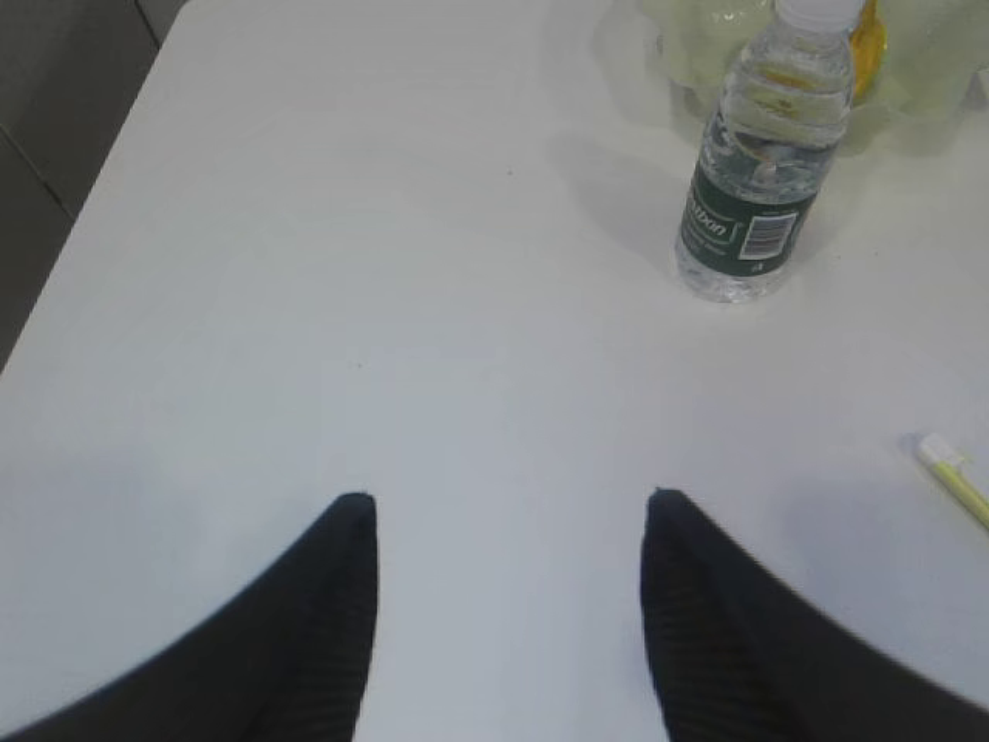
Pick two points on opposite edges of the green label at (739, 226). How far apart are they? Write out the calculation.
Real size ≈ 5.4 cm
Opposite edges: (685, 212), (794, 241)
Apparent size = √((794 - 685)² + (241 - 212)²) = 113 px
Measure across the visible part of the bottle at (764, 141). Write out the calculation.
Real size ≈ 5.5 cm
Opposite edges: (709, 119), (828, 167)
Apparent size = √((828 - 709)² + (167 - 119)²) = 128 px
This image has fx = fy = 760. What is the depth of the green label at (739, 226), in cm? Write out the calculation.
Distance from the camera = focal length · real size / apparent size = 760 · 5.4 / 113 = 36.3 cm
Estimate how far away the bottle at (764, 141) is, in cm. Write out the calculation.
Distance from the camera = focal length · real size / apparent size = 760 · 5.5 / 128 = 32.7 cm
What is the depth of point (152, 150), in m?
0.49
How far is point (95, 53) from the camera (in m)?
1.17
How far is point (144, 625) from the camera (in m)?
0.33
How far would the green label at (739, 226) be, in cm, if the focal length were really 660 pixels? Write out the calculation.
Distance from the camera = focal length · real size / apparent size = 660 · 5.4 / 113 = 31.5 cm
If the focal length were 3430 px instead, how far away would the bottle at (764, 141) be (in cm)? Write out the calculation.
Distance from the camera = focal length · real size / apparent size = 3430 · 5.5 / 128 = 147.4 cm
